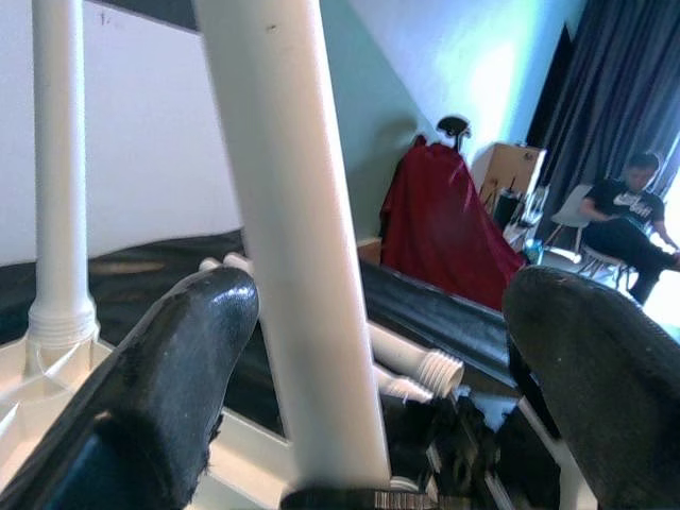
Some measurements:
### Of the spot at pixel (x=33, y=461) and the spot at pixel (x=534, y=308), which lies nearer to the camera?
Closer: the spot at pixel (x=33, y=461)

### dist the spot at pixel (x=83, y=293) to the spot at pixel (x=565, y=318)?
I'd say 41.4 cm.

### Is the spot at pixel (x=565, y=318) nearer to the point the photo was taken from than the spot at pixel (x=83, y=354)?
Yes

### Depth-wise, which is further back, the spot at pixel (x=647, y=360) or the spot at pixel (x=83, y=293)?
The spot at pixel (x=83, y=293) is the farther one.

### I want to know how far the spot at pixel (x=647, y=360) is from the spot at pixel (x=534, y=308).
2.8 cm or so.

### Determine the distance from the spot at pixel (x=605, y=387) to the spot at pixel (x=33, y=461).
About 8.5 cm.

